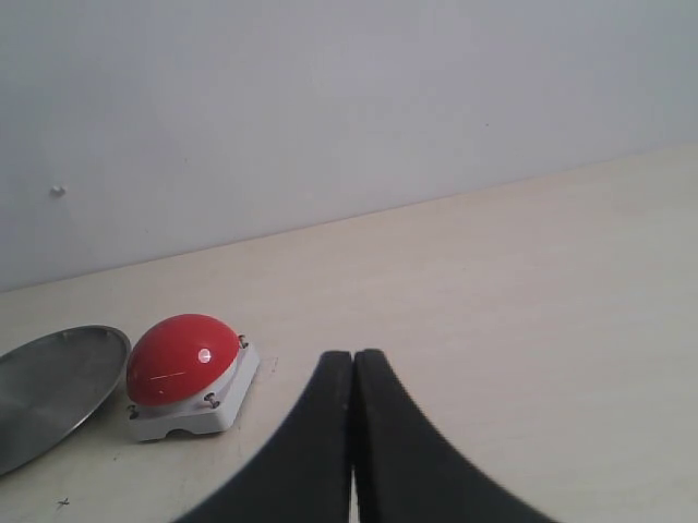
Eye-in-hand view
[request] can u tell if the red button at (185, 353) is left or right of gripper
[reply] I'd say left.
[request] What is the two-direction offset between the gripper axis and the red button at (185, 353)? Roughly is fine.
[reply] It's 0.12 m to the left and 0.15 m down in the gripper's frame.
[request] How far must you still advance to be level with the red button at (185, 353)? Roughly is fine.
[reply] The red button at (185, 353) is 0.25 m ahead.
